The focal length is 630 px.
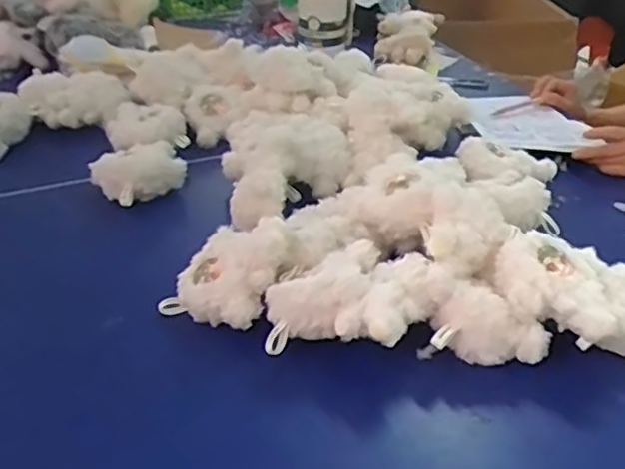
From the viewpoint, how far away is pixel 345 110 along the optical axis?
0.927 meters

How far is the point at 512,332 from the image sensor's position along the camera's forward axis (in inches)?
23.37

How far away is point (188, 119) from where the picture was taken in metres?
0.986

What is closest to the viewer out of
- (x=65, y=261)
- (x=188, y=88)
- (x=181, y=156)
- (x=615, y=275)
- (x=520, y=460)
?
(x=520, y=460)

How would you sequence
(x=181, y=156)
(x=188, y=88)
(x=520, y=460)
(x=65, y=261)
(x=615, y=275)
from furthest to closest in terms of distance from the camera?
1. (x=188, y=88)
2. (x=181, y=156)
3. (x=65, y=261)
4. (x=615, y=275)
5. (x=520, y=460)

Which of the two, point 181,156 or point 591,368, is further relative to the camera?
point 181,156

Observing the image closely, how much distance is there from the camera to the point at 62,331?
0.677 m

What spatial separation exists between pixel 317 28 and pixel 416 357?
81.5 centimetres

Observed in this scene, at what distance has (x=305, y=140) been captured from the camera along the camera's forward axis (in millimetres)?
856

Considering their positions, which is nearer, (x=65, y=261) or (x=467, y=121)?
(x=65, y=261)

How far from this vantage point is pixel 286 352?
2.017 ft

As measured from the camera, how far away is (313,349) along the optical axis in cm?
61.5

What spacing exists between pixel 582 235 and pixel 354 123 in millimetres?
348

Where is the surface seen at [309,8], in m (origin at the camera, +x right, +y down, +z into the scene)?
(-0.007, -0.440, 1.227)

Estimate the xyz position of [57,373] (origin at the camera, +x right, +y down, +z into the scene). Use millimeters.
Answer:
(-265, 145, 656)

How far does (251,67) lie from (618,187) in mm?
584

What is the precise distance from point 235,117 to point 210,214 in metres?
0.232

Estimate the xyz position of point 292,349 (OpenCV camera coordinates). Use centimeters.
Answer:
(-2.0, 11.3, 61.7)

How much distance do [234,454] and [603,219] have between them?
22.34 inches

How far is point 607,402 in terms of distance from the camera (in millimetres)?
587

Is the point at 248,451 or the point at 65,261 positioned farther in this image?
the point at 65,261

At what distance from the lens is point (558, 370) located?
60.6cm

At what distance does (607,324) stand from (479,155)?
35.2cm
